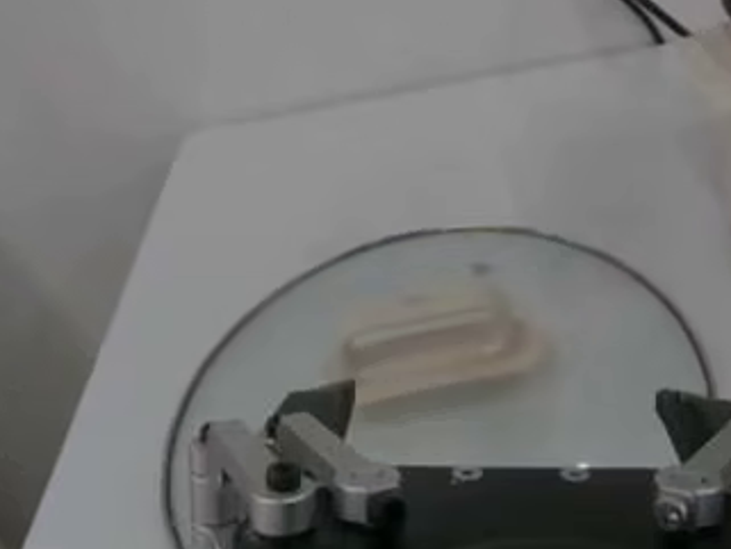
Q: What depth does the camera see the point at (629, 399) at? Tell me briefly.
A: About 351 mm.
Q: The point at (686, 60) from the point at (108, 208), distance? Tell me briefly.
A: I get 528 mm.
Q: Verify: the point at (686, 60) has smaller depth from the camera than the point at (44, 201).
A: yes
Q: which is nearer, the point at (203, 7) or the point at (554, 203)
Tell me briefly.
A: The point at (554, 203), by the look of it.
